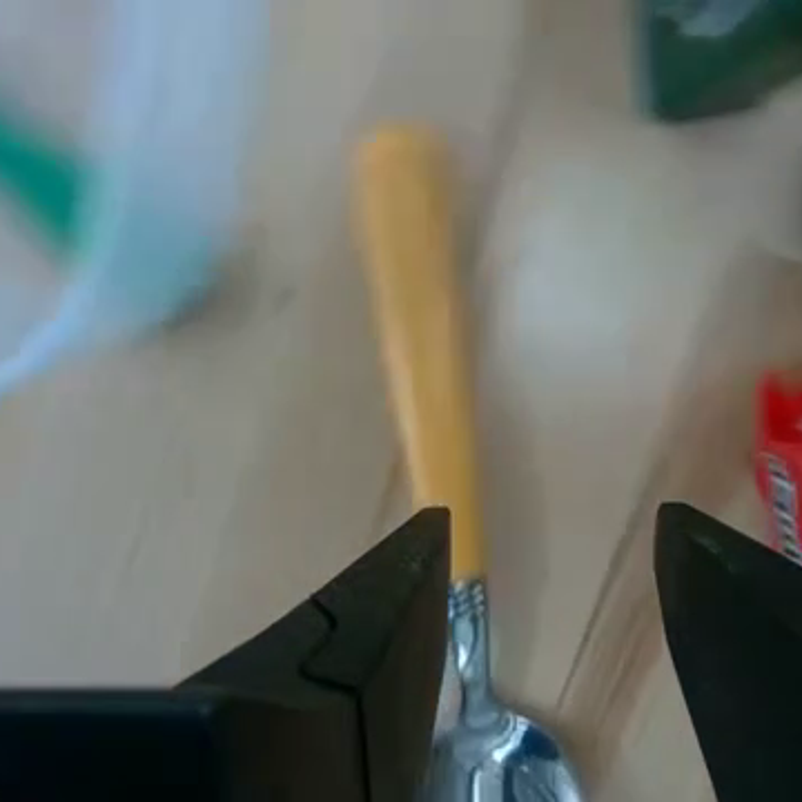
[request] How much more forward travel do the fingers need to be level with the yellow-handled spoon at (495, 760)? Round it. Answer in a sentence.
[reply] Along the gripper's pointing direction, the yellow-handled spoon at (495, 760) lies ahead of the fingertips by 3 cm.
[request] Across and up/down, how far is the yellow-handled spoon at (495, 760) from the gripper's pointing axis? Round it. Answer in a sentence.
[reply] To center the yellow-handled spoon at (495, 760) on the tool axis, the gripper moves 1 cm to the left and 8 cm down.
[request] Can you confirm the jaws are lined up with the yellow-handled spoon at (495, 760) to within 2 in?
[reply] No
